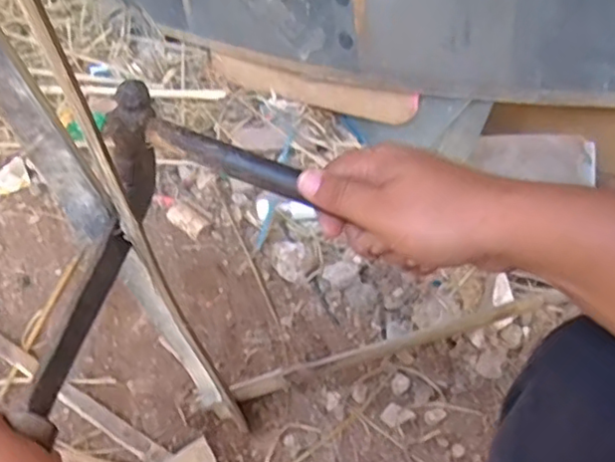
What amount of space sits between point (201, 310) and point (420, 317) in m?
0.309

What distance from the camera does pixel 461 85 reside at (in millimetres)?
850

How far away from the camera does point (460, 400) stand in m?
0.797

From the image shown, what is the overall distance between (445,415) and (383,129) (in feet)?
1.437

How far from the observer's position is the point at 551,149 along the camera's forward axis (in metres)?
0.822

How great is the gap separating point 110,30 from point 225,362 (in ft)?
2.478

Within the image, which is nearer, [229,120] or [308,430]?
[308,430]

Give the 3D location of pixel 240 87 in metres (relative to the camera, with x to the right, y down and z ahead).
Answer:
(-0.121, -0.259, 1.147)

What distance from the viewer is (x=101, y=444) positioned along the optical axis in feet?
2.640

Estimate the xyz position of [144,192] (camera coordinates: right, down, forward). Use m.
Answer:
(-0.118, -0.028, 0.460)

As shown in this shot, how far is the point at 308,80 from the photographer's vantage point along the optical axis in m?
1.018

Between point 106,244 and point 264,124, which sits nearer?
point 106,244

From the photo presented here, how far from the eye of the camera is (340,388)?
81.8cm

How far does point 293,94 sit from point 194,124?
0.177 meters

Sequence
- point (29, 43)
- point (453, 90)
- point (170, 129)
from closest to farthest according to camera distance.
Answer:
point (170, 129)
point (453, 90)
point (29, 43)

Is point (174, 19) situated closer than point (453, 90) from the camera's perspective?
No

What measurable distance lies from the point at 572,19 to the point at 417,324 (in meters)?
0.417

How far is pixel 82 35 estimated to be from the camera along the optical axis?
1.289 metres

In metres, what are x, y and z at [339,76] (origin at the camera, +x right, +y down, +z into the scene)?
(0.049, -0.234, 0.964)

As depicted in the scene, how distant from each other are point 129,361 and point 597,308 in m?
0.695

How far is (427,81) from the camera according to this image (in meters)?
0.878

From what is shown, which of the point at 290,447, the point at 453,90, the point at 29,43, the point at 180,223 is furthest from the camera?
the point at 29,43

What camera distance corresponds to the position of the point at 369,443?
771 mm
